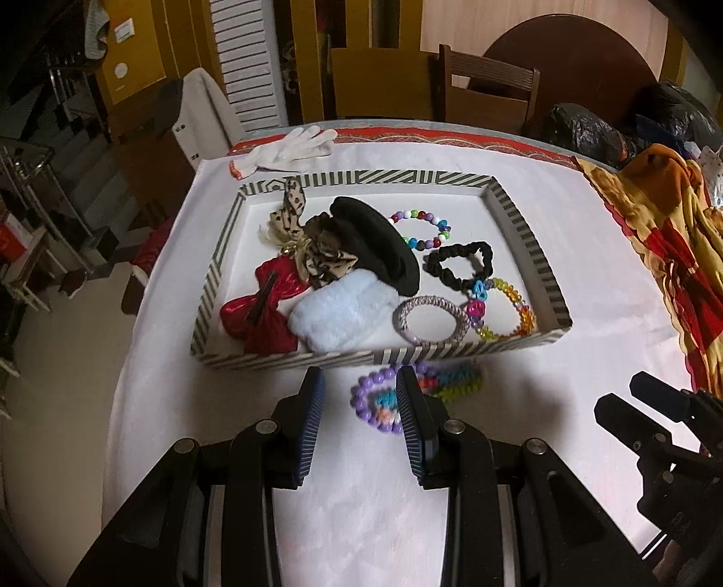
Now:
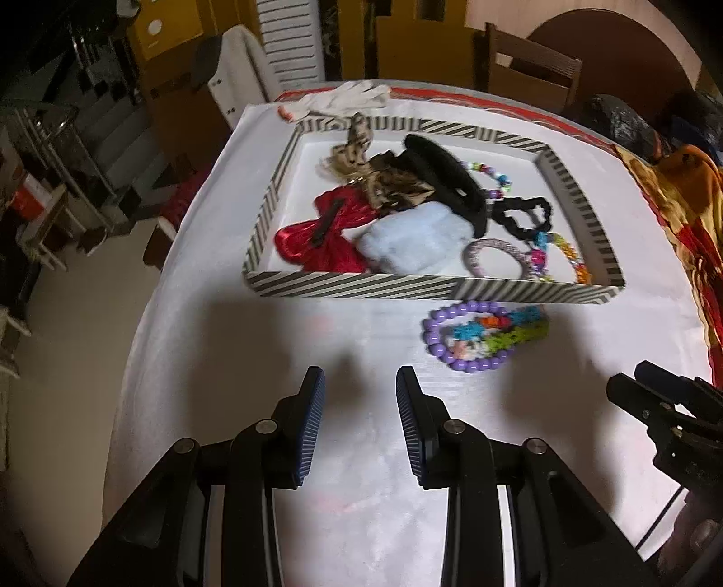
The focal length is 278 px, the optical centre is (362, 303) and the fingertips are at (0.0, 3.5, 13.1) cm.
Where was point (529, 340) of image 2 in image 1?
[458, 397]
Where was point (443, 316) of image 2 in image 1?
[371, 382]
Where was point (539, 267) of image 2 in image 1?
[476, 319]
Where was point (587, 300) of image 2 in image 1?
[529, 345]
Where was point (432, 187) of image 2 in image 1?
[355, 256]
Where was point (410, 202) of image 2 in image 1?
[335, 275]
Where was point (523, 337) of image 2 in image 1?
[451, 396]
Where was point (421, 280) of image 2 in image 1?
[342, 356]
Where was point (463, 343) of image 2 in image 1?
[386, 410]
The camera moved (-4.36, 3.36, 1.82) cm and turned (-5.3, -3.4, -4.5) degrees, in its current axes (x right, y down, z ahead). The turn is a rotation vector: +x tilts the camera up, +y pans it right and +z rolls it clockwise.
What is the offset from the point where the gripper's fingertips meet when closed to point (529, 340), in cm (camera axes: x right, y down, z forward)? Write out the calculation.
In image 1: (458, 397)
Lens distortion: too large to triangulate
Estimated depth ≈ 18.7 cm
Right of the camera ≈ 13.0 cm
Down from the camera ≈ 2.8 cm
From the fingertips = (right, down, depth) - fingertips = (13.0, 2.8, 18.7) - (0.0, 3.5, 13.1) = (13.0, -0.7, 5.6) cm
Would closing now pinch that exact spot? no
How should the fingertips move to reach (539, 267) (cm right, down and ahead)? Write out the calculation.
In image 1: (476, 319)
Lens distortion: too large to triangulate
Estimated depth ≈ 21.3 cm
Right of the camera ≈ 16.1 cm
Down from the camera ≈ -3.2 cm
From the fingertips = (right, down, depth) - fingertips = (16.1, -3.2, 21.3) - (0.0, 3.5, 13.1) = (16.1, -6.7, 8.2) cm
Would closing now pinch that exact spot? no
